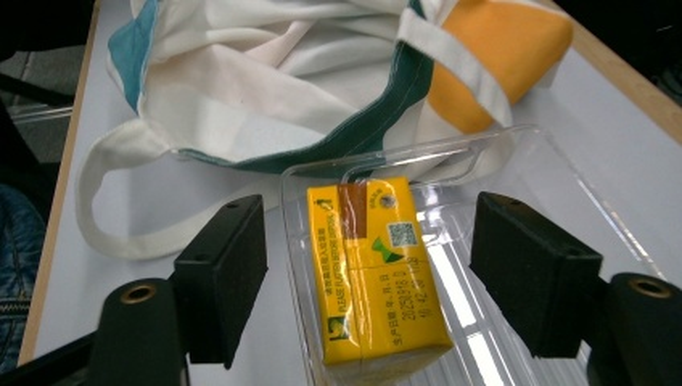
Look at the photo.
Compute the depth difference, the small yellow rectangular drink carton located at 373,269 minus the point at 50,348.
about -9 centimetres

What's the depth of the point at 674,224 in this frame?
about 26 centimetres

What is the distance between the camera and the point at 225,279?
about 7 centimetres

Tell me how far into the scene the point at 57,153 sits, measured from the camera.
about 116 centimetres

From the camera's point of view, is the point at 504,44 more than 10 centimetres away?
yes

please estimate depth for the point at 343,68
about 34 centimetres

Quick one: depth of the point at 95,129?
about 31 centimetres

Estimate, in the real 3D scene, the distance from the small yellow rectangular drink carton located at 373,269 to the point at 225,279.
about 6 centimetres

